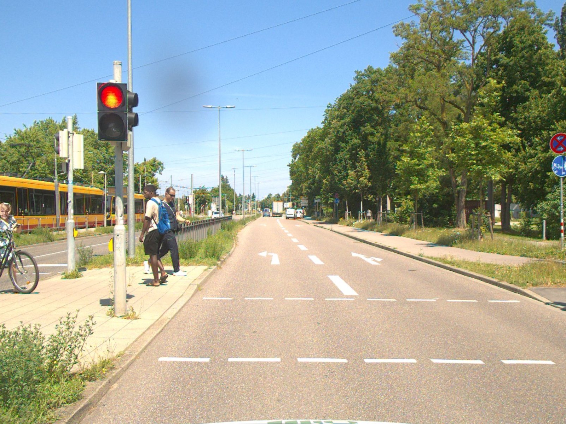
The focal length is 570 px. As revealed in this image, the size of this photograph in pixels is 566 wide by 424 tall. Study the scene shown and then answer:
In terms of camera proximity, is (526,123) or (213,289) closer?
(213,289)

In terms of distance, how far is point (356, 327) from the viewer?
7.47m

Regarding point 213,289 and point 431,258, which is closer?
point 213,289

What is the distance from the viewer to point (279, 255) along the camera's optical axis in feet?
63.0

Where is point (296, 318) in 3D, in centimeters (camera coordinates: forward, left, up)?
(803, -19, -142)

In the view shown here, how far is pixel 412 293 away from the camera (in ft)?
34.2

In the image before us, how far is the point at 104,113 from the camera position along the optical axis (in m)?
7.36

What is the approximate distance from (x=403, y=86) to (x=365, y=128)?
1995 cm

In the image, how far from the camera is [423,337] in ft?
22.9

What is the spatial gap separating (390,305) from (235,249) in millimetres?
13109

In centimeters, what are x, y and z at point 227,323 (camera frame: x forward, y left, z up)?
(768, 75, -143)

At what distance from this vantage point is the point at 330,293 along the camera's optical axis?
34.5ft

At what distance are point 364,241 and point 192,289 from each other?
19.0m

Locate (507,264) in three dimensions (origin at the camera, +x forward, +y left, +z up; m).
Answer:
(14.54, -5.72, -1.28)

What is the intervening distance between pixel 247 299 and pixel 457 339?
394 centimetres

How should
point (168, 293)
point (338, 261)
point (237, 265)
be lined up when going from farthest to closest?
point (338, 261)
point (237, 265)
point (168, 293)

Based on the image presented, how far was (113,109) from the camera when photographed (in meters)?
7.45

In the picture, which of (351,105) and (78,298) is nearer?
(78,298)

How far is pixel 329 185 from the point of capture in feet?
231

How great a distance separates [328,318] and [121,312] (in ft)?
9.33

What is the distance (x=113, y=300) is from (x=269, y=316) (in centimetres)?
262

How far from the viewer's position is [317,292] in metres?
10.6

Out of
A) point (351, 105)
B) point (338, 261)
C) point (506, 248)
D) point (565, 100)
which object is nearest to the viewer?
point (338, 261)
